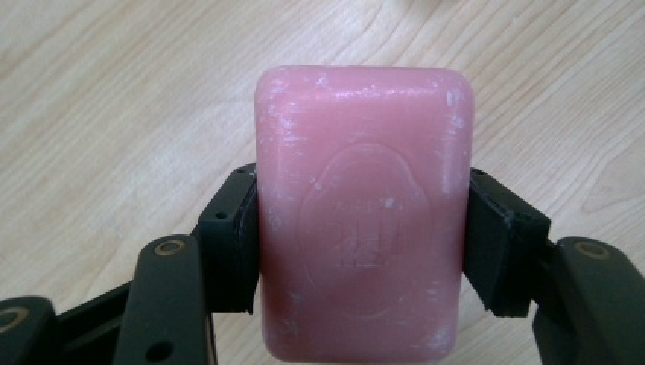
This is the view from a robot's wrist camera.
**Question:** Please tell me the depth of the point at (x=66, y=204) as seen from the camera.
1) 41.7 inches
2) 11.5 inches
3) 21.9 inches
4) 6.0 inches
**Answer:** 4

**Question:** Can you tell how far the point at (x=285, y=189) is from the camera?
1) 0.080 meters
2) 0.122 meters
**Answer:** 1

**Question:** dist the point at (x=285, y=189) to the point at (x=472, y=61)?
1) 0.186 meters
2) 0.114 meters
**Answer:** 2

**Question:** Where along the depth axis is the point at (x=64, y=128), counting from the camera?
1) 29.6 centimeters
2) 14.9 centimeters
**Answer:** 2

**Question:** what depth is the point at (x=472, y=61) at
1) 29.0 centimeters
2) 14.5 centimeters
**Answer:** 2

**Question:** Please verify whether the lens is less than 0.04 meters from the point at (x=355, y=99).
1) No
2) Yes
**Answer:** 1

